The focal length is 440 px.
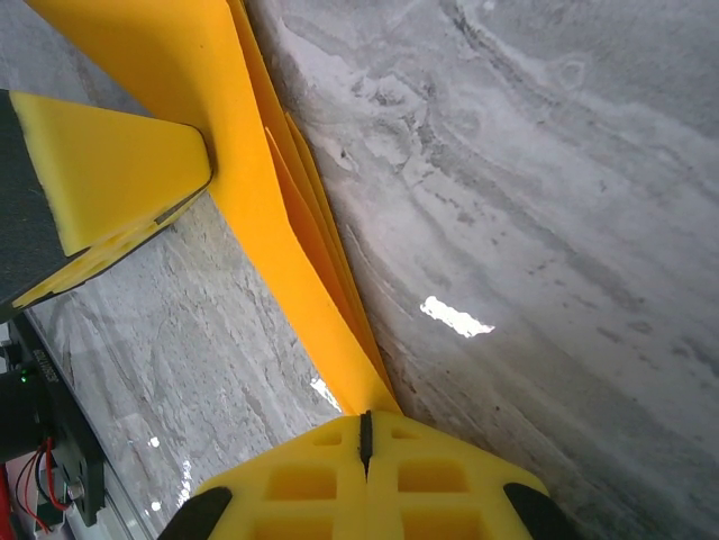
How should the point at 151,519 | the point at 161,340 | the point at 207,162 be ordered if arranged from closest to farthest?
the point at 207,162, the point at 161,340, the point at 151,519

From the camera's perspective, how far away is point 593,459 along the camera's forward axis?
0.066m

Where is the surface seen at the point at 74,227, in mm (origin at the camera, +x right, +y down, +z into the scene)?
(-63, -9, 96)

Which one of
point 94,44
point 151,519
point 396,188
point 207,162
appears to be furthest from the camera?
point 151,519

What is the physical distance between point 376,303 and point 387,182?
0.081ft

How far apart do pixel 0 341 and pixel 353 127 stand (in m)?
0.457

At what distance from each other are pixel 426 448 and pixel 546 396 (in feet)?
0.071

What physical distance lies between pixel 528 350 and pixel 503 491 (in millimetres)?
21

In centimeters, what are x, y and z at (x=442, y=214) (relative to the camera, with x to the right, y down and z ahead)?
(1.4, -1.0, 7.7)

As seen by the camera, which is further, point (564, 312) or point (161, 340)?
point (161, 340)

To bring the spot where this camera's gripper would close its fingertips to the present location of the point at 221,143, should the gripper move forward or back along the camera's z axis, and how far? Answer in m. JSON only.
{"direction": "forward", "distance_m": 0.022}

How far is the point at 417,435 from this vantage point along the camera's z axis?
7.9 centimetres

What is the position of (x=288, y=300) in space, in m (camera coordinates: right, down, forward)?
(-0.018, 0.008, 0.109)

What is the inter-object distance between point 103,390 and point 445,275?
238 mm

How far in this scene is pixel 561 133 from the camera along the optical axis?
6.2cm

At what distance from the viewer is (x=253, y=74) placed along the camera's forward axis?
0.332 feet

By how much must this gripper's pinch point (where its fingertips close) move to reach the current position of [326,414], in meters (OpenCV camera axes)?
(-0.010, 0.000, 0.016)

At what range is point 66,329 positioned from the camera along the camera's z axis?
0.914 feet

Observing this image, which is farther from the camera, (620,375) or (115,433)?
(115,433)

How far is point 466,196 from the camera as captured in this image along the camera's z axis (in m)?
0.073

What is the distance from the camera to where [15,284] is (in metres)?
0.098

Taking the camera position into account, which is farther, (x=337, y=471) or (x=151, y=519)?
(x=151, y=519)

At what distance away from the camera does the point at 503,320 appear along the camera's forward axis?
0.073m

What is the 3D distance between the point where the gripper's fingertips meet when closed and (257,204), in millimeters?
61

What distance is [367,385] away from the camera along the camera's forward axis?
0.094m

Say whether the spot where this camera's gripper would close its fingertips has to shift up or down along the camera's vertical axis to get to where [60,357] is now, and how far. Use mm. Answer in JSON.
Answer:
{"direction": "down", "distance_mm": 25}

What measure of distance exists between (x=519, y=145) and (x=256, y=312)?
8.4 cm
